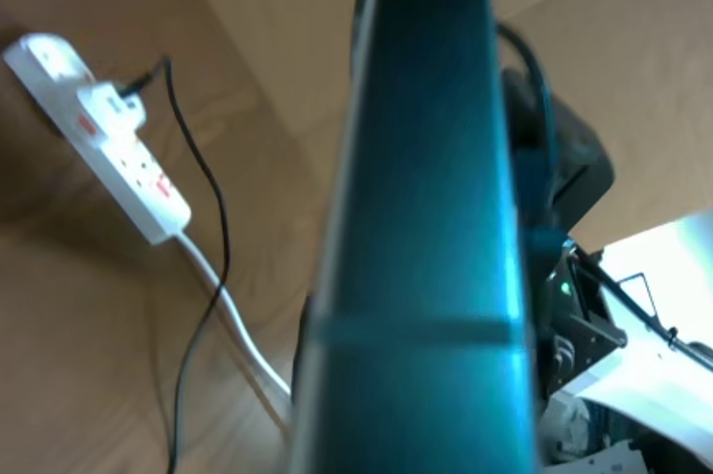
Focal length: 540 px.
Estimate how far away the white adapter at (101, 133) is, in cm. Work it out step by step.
True size ≈ 7.2 cm
Edges: (79, 152), (140, 102)
Size in the image = √((140 − 79)² + (152 − 102)²) = 79 px
Depth = focal length × true size / size in the image = 540 × 7.2 / 79 = 49.2 cm
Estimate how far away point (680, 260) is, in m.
3.720
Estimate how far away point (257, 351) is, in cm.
62.3
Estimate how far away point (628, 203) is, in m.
0.876
